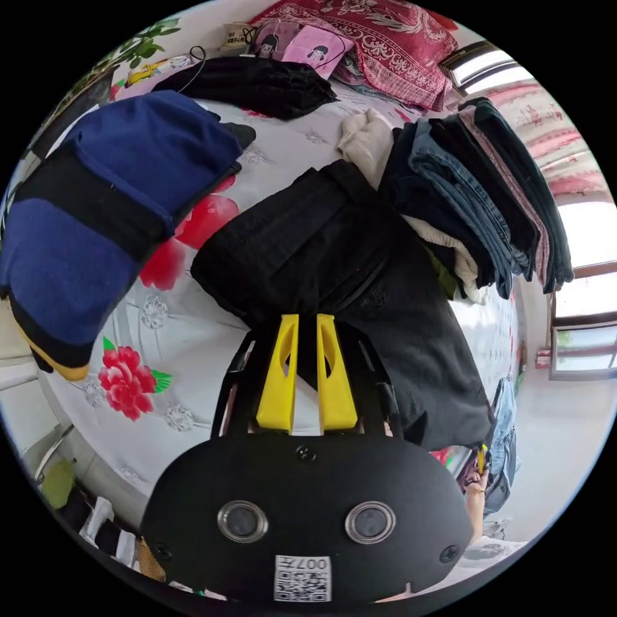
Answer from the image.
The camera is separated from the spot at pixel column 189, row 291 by 6.5 inches.
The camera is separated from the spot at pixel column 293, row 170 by 8.6 inches.
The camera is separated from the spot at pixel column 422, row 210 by 9.0 inches.
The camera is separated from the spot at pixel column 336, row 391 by 2.8 inches.
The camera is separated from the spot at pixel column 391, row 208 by 9.6 inches.
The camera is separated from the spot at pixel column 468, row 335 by 15.6 inches.
